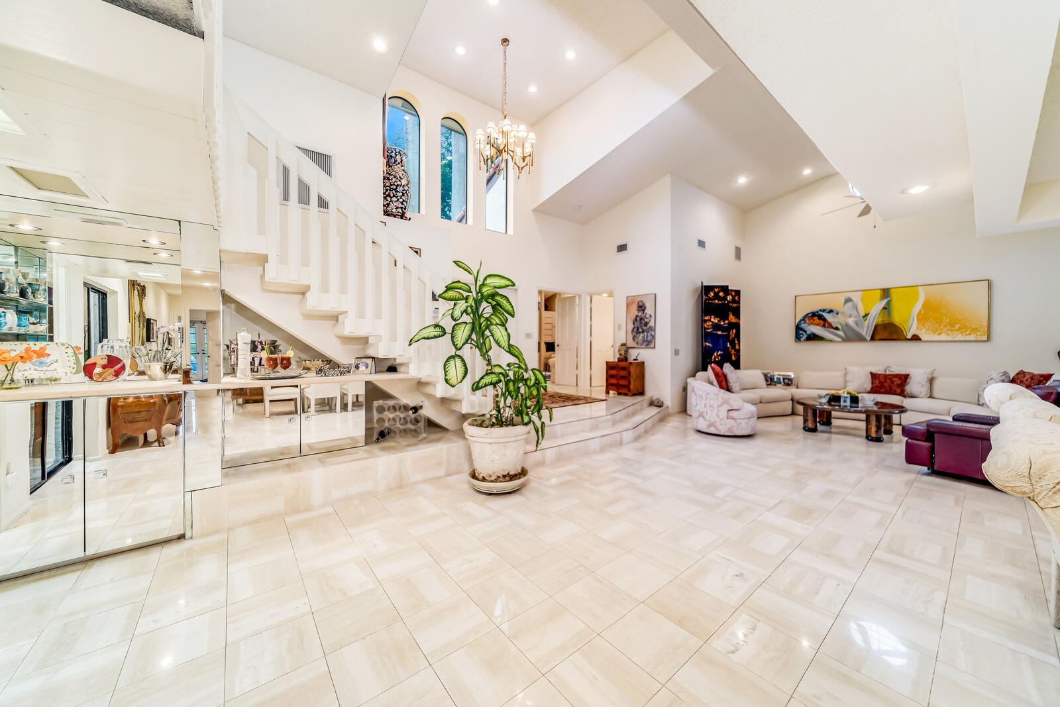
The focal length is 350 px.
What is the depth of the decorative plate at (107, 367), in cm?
248.0
